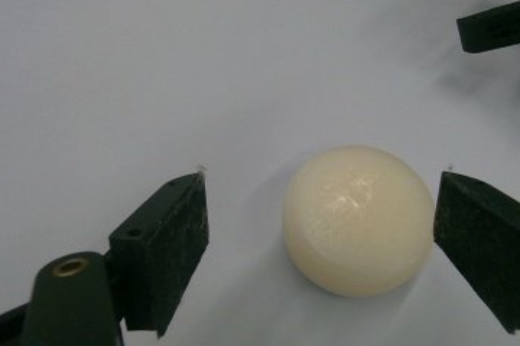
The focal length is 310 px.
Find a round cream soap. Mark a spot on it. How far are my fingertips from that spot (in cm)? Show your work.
Where the fingertips would meet: at (315, 193), depth ≈ 11.4 cm
Round cream soap: at (357, 206), depth ≈ 12.8 cm
Forward = object depth − fingertip depth = 12.8 − 11.4 = 1.4 cm
Right of the fingertips ≈ 1.8 cm
Down from the fingertips ≈ 0.6 cm
Distance = √(forward² + right² + down²) = √(1.4² + 1.8² + 0.6²) = 2.4 cm
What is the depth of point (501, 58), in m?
0.239
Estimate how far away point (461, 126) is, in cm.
20.2
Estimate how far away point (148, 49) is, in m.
0.237
